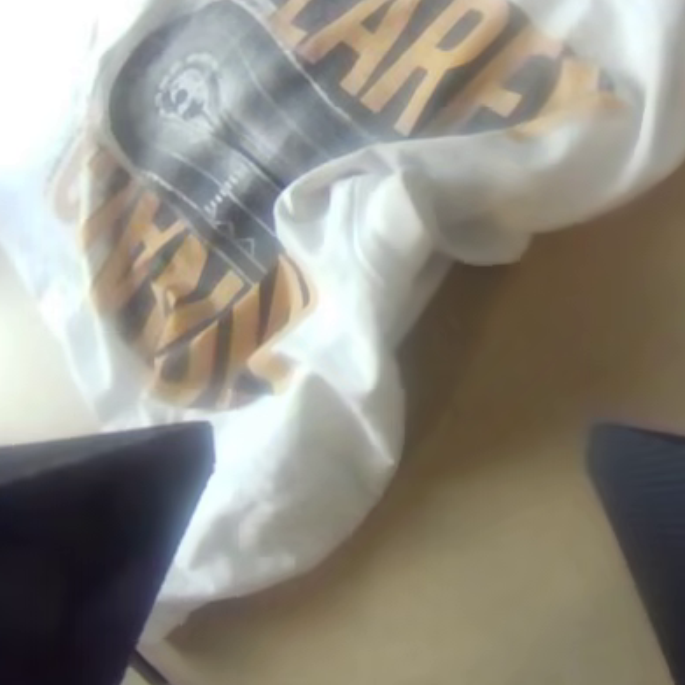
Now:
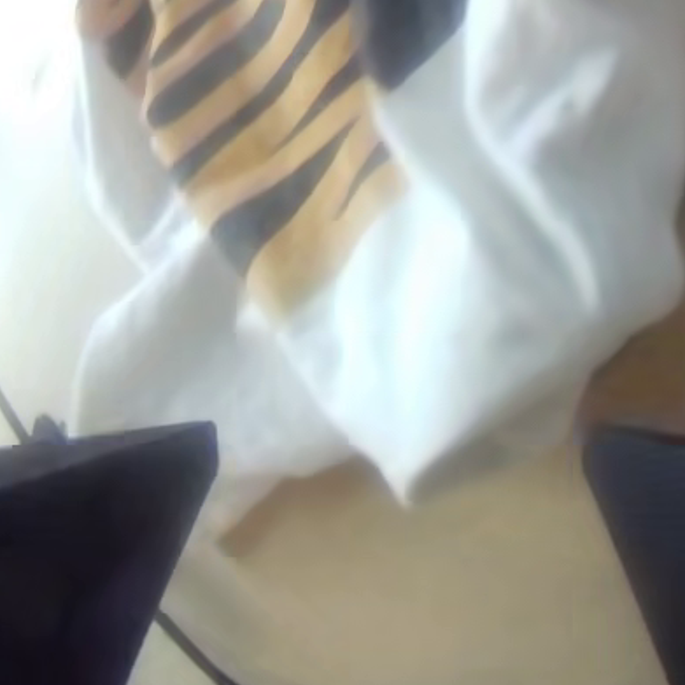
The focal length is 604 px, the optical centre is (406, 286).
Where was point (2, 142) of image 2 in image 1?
[19, 277]
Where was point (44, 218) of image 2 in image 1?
[64, 349]
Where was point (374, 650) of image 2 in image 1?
[332, 673]
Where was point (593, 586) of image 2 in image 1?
[483, 608]
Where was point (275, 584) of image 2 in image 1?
[257, 630]
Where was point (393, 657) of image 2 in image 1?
[347, 676]
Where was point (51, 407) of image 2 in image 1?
hidden
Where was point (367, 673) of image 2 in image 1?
out of view
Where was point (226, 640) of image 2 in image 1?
[208, 683]
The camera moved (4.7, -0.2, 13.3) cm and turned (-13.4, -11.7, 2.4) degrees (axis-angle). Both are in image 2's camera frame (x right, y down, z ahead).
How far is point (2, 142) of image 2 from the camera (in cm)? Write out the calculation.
In image 1: (19, 277)
Lens distortion: too large to triangulate
Depth by eye ≈ 34.3 cm
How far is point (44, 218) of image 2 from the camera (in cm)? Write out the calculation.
In image 1: (64, 349)
Lens distortion: too large to triangulate
Depth by eye ≈ 31.8 cm
